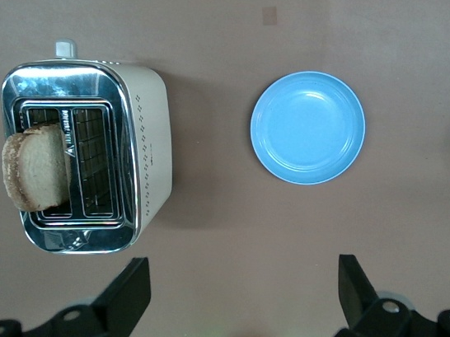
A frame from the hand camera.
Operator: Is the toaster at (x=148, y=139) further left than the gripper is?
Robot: yep
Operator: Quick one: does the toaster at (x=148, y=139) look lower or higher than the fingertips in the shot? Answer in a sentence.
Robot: The toaster at (x=148, y=139) is higher in the shot.
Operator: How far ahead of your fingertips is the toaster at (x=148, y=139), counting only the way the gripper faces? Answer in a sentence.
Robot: Ignoring sideways offset, the toaster at (x=148, y=139) is ahead of the fingertips along the tool axis by 10.9 in.
